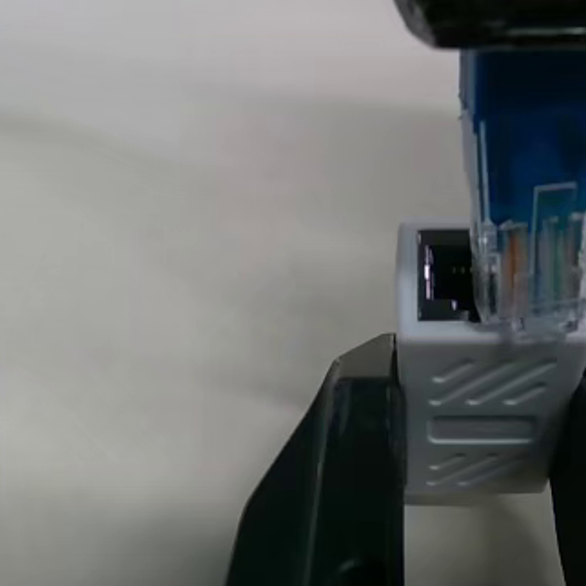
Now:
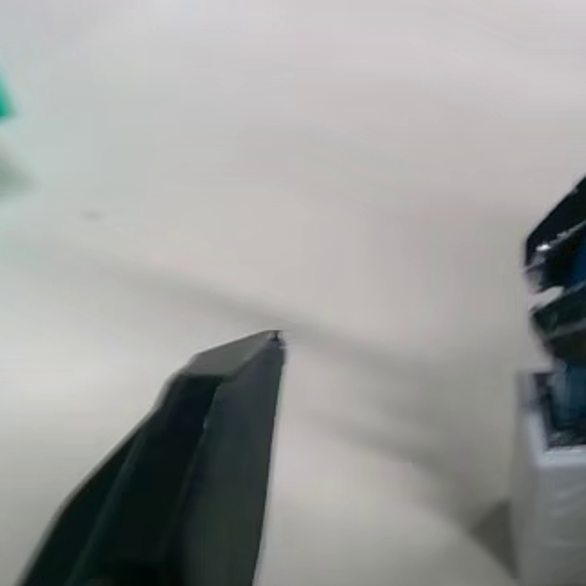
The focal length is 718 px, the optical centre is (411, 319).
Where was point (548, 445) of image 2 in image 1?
moved
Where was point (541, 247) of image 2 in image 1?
moved
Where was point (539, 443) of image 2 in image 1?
moved
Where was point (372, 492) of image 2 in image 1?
[195, 437]
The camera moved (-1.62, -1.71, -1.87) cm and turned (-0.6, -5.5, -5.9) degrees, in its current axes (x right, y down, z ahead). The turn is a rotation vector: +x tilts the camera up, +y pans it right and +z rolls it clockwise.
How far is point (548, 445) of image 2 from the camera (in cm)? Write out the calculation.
In image 1: it moved, so can't triangulate
Depth by eye ≈ 9.6 cm
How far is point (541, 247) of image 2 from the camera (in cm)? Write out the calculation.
In image 1: it moved, so can't triangulate
Depth by eye ≈ 8.5 cm
